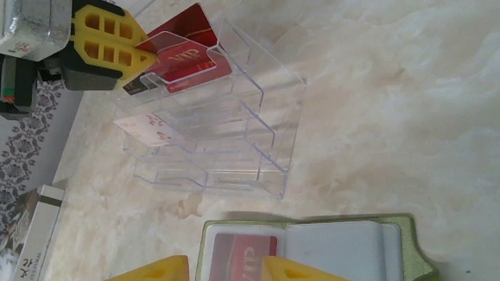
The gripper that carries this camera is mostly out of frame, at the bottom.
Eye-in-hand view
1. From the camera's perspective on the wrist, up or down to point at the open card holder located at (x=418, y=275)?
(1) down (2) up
1
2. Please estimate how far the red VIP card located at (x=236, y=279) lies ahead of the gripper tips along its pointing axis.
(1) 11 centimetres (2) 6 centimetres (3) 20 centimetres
1
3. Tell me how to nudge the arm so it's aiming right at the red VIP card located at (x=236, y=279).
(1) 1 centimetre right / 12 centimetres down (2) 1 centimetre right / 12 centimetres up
1
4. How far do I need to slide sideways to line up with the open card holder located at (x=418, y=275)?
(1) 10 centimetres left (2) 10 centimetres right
2
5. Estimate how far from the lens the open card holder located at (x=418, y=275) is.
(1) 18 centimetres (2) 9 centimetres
1
